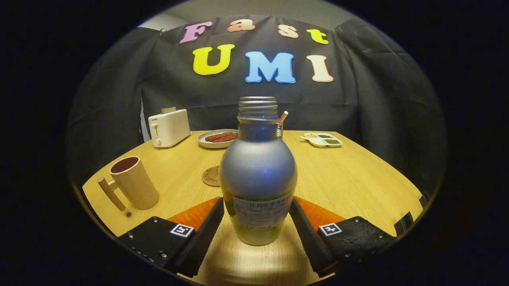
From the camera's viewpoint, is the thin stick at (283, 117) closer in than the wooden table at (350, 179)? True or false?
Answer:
False
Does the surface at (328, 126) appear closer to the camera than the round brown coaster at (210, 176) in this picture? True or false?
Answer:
False
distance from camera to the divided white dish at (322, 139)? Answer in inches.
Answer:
Around 18.7 inches
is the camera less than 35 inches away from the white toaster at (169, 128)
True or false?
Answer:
True
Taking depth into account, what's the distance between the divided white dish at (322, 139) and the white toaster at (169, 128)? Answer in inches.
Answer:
Around 25.8 inches
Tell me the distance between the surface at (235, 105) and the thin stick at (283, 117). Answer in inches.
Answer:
Around 18.2 inches
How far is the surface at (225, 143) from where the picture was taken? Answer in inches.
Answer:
Around 18.1 inches
